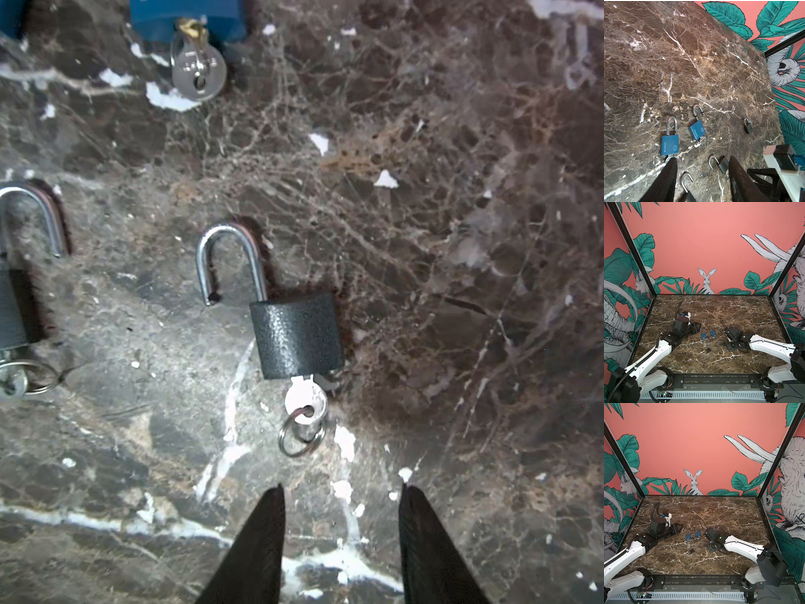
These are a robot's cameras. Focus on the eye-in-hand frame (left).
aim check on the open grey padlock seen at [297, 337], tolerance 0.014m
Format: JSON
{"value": false}
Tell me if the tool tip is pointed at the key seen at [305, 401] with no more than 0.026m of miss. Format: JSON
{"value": true}
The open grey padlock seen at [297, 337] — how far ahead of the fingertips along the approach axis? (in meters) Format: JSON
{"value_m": 0.047}
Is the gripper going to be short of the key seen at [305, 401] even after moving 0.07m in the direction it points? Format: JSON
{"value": false}
